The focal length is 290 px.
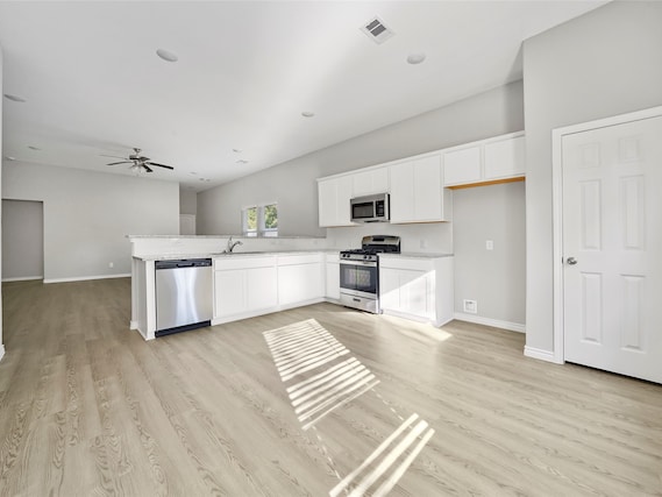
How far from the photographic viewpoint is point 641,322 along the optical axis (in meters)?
2.10

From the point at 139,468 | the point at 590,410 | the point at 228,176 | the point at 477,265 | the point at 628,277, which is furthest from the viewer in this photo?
the point at 228,176

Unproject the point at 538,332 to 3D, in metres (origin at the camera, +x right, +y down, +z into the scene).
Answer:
(1.96, 0.79, 2.61)

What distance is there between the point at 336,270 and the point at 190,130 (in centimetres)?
351

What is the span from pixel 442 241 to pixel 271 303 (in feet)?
8.75

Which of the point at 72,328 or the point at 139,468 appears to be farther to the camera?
the point at 72,328

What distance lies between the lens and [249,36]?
2.69 m

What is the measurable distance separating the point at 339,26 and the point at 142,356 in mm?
3563

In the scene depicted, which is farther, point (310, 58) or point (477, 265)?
point (477, 265)

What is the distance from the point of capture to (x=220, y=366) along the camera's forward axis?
8.68ft

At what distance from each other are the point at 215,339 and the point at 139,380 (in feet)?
3.14

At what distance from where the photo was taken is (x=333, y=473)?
1.40 m

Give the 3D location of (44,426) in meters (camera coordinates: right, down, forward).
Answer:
(-1.73, 1.08, 1.84)

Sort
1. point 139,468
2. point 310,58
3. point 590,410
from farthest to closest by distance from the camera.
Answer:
point 310,58
point 590,410
point 139,468

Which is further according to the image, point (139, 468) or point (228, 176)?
point (228, 176)

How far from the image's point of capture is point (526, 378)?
7.33 feet

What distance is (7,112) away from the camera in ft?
14.8

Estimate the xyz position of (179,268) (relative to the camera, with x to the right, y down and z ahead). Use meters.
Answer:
(-1.80, 0.24, 3.55)

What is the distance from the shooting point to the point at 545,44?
100.0 inches

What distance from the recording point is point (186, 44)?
9.27 feet

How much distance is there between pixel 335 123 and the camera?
4.63 metres

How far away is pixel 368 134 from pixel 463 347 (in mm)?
3775

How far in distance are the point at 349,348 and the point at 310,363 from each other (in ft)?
1.67
